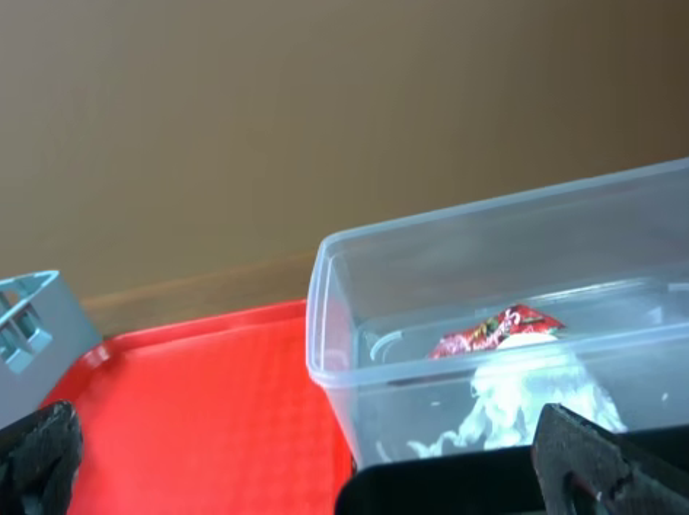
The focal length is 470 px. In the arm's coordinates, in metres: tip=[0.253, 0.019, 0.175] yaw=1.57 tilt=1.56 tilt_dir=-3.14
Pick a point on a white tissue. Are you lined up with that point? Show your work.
White tissue: pixel (530, 392)
Where the gripper would land if lowered vertically: below the picture
Error right in the picture ≈ 0.084 m
Error up in the picture ≈ 0.111 m
Picture right, in the arm's axes = (cos(yaw), sin(yaw)) = (cos(1.57), sin(1.57)) = (0.001, 1.000)
Picture up, in the arm's axes = (-sin(yaw), cos(yaw)) = (-1.000, 0.001)
Move = error right × picture right + error up × picture up = 0.084 × (0.001, 1.000) + 0.111 × (-1.000, 0.001) = (-0.111, 0.084) m
New position = tip + move = (0.253, 0.019) + (-0.111, 0.084) = (0.142, 0.103) m
Length of the move = √((-0.111)² + 0.084²) = 0.139 m
Lined up (within 0.02 m)? 0.139 ≥ 0.02, so no
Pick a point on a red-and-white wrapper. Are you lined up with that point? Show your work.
Red-and-white wrapper: pixel (500, 333)
Where the gripper would land if lowered vertically: below the picture
Error right in the picture ≈ 0.108 m
Error up in the picture ≈ 0.234 m
Picture right, in the arm's axes = (cos(yaw), sin(yaw)) = (cos(1.57), sin(1.57)) = (0.001, 1.000)
Picture up, in the arm's axes = (-sin(yaw), cos(yaw)) = (-1.000, 0.001)
Move = error right × picture right + error up × picture up = 0.108 × (0.001, 1.000) + 0.234 × (-1.000, 0.001) = (-0.234, 0.108) m
New position = tip + move = (0.253, 0.019) + (-0.234, 0.108) = (0.019, 0.127) m
Length of the move = √((-0.234)² + 0.108²) = 0.258 m
Lined up (within 0.02 m)? 0.258 ≥ 0.02, so no
